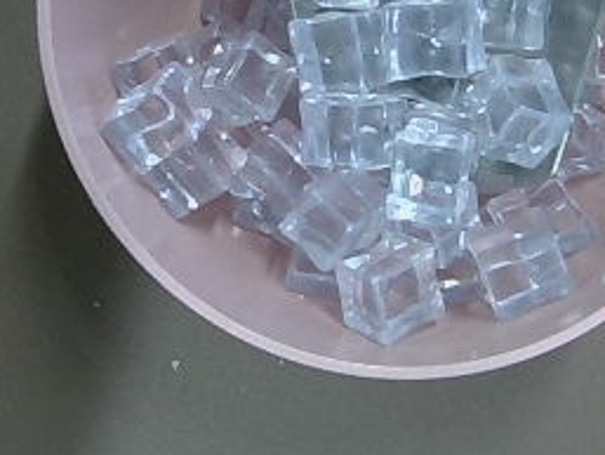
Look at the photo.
pixel [479, 295]-to-pixel [544, 444] depth gap (centimetres): 8.0
measured depth of pixel [149, 111] (centimetres): 31.0
viewer distance to pixel [231, 81] (centimetres): 32.4
camera proximity pixel [69, 187] vs pixel [394, 109]: pixel [394, 109]
pixel [187, 220] observed depth (centimetres): 33.5
